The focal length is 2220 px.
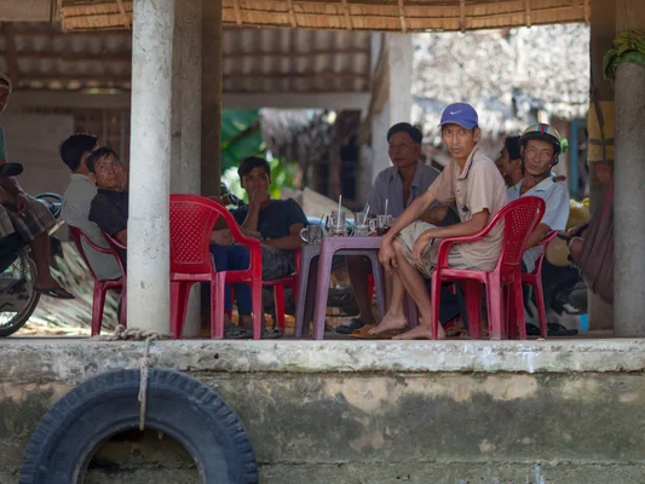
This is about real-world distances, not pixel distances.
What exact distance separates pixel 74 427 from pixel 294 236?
4.89 m

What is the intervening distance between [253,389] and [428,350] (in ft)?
2.87

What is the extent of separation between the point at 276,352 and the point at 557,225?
3285 mm

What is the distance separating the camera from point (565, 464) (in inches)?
429

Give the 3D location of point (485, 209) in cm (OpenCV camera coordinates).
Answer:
(88, -17, 1204)

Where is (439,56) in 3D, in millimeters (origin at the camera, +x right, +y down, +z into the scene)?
(1648, -2609, 31242)

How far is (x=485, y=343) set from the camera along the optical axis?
1086cm

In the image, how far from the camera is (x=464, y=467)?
10.9 metres

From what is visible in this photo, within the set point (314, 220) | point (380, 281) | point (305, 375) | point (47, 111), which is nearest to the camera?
point (305, 375)

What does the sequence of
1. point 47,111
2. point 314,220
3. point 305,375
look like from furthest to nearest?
point 47,111
point 314,220
point 305,375

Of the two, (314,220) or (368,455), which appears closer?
(368,455)

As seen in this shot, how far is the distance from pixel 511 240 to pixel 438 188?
63 cm

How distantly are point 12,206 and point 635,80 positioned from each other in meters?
4.34

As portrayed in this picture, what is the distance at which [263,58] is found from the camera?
89.8 feet

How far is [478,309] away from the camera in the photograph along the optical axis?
12.6m

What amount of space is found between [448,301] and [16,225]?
3081 millimetres

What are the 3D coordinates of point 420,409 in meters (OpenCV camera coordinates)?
(0.48, 0.82, 10.84)

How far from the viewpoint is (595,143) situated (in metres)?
16.2

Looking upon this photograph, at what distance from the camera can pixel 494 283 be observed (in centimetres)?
1194

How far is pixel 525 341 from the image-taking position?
11.0 m

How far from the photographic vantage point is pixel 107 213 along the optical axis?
1328cm

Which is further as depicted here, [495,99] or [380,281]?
[495,99]
